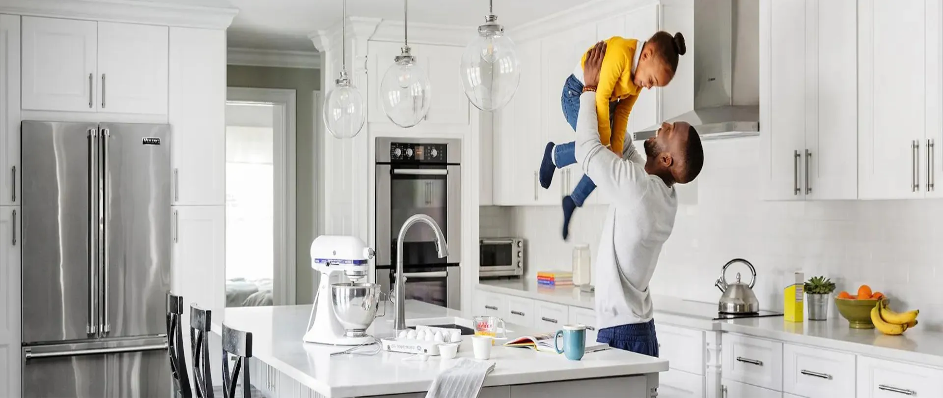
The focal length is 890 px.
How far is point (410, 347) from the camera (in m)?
2.762
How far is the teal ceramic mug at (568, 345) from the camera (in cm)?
267.6
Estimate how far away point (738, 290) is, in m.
3.957
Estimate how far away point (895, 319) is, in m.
3.365
